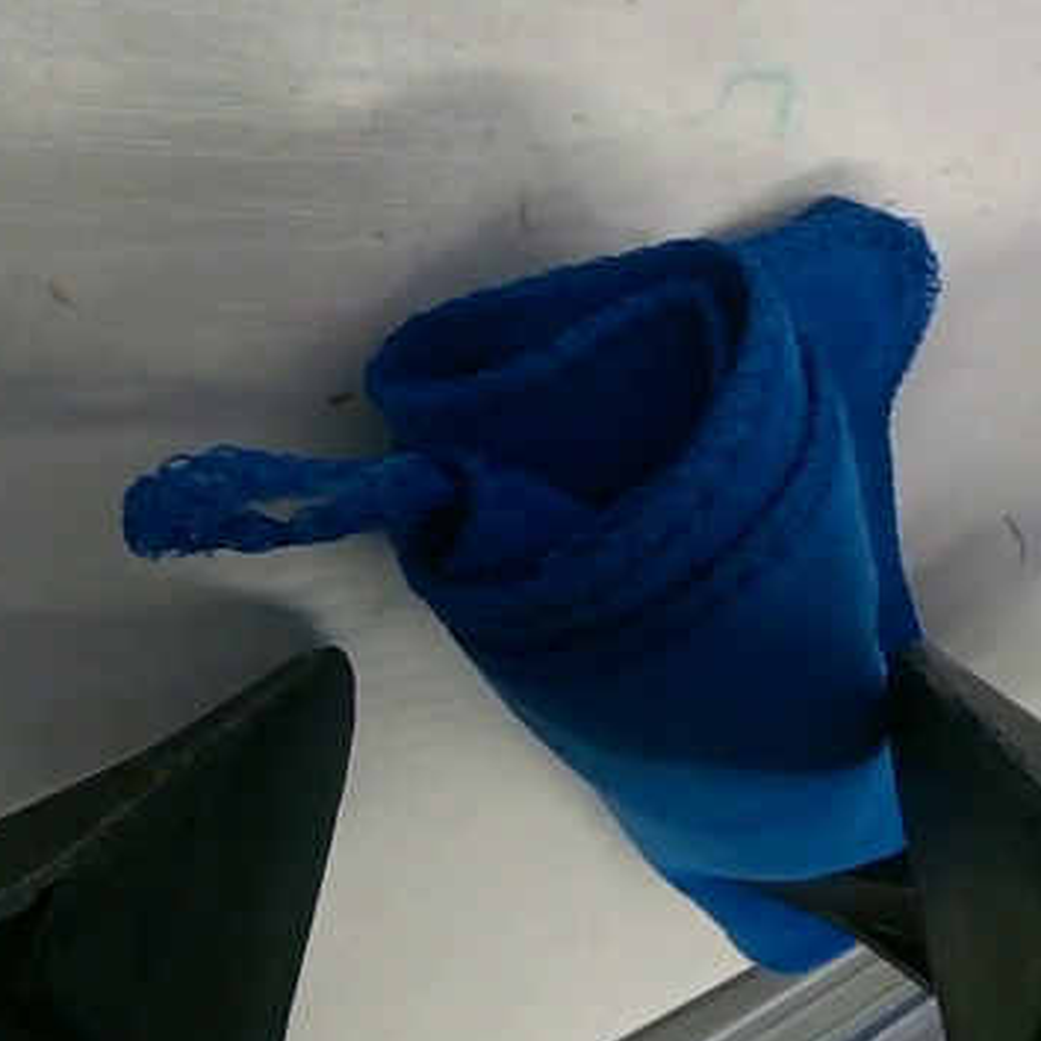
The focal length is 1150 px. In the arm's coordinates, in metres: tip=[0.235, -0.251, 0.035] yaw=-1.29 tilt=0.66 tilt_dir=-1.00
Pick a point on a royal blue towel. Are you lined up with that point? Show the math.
Royal blue towel: at (629, 491)
Spot straight below the gripper: (622, 662)
Offset right in the image ≈ -0.001 m
Offset up in the image ≈ 0.032 m
Image right, in the arm's axes = (cos(yaw), sin(yaw)) = (cos(-1.29), sin(-1.29)) = (0.277, -0.961)
Image up, in the arm's axes = (-sin(yaw), cos(yaw)) = (0.961, 0.277)
Move = offset right × image right + offset up × image up = -0.001 × (0.277, -0.961) + 0.032 × (0.961, 0.277) = (0.030, 0.010) m
Target = tip + move = (0.235, -0.251) + (0.030, 0.010) = (0.265, -0.241) m
Length of the move = √(0.030² + 0.010²) = 0.032 m
Lined up (within 0.02 m)? 0.032 ≥ 0.02, so no
